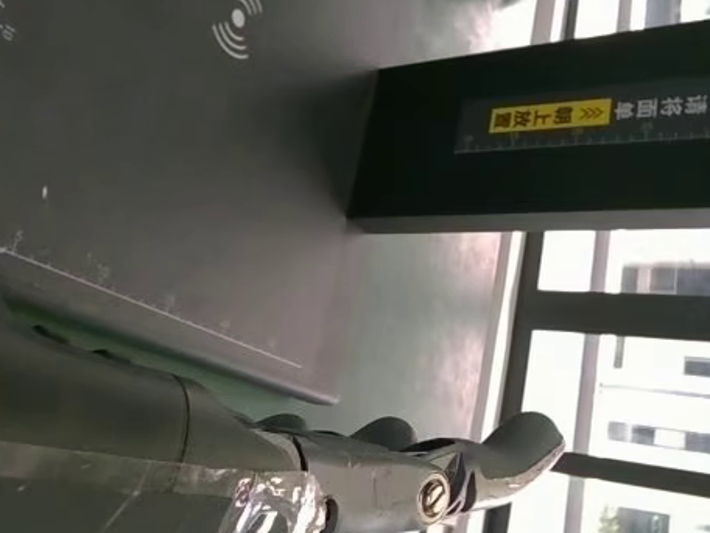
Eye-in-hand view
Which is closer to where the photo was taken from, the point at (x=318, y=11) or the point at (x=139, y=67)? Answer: the point at (x=139, y=67)
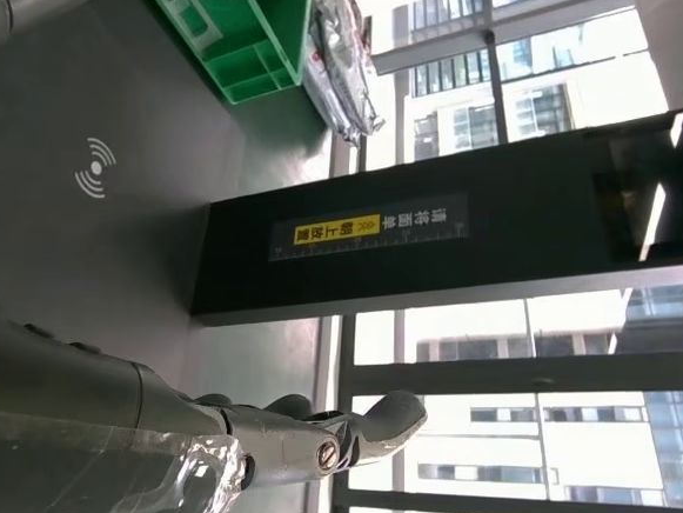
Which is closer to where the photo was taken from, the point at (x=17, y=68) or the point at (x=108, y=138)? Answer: the point at (x=17, y=68)
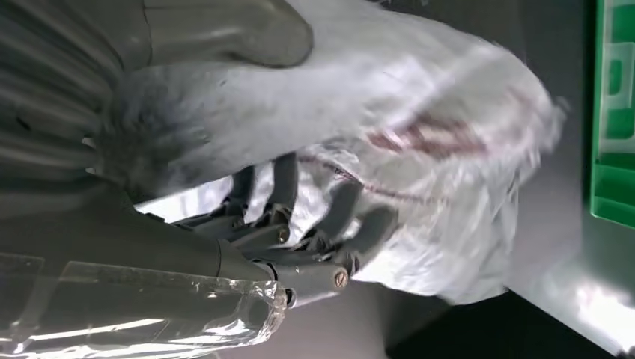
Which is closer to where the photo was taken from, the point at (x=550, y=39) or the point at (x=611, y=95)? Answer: the point at (x=550, y=39)
